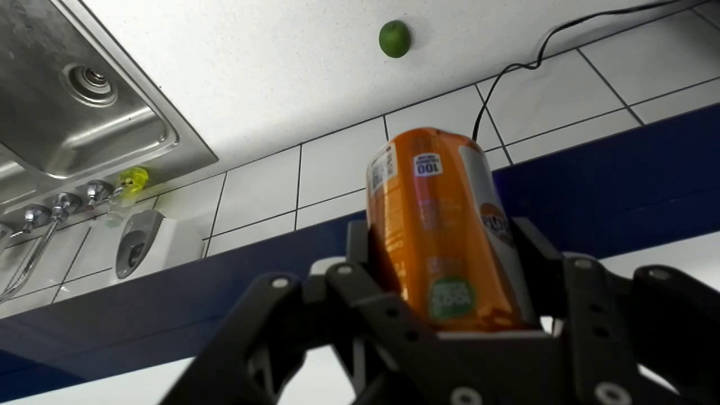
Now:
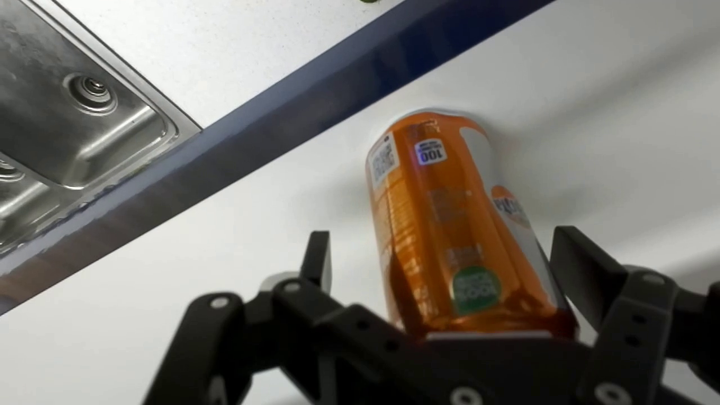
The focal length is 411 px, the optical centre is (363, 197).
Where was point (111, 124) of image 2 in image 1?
[106, 117]
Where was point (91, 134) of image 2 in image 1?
[82, 124]
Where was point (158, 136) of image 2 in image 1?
[157, 140]
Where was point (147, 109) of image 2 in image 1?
[148, 110]
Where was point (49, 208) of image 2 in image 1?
[24, 192]
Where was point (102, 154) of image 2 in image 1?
[91, 146]
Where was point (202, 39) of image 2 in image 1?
[223, 60]
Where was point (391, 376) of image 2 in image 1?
on the gripper
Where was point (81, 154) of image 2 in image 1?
[68, 142]
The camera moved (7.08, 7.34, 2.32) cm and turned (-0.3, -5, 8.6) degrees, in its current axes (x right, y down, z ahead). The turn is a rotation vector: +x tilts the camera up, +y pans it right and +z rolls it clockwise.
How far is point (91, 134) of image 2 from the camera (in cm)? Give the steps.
Match in image 1: (82, 124)
Lens distortion: small
With the camera's turn undone = (82, 124) rotated by (0.3, 5, -8.6) degrees = (124, 164)
Parallax in x = 124 - 91 = 33 px
Pixels from centre = 124 - 363 = -239 px
Depth = (focal length · move right - pixels from centre · move ahead) / parallax = (411 · 7.08 - (-239) · 2.32) / 33 = (2909.88 - (-554.48)) / 33 = 3464.36 / 33 = 105.0 cm
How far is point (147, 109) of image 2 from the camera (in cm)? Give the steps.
Match in image 1: (148, 110)
Lens distortion: small
With the camera's turn undone = (148, 110) rotated by (0.3, 5, -8.6) degrees = (181, 141)
Parallax in x = 181 - 147 = 34 px
Pixels from centre = 181 - 363 = -182 px
Depth = (focal length · move right - pixels from centre · move ahead) / parallax = (411 · 7.08 - (-182) · 2.32) / 34 = (2909.88 - (-422.24)) / 34 = 3332.12 / 34 = 98.0 cm
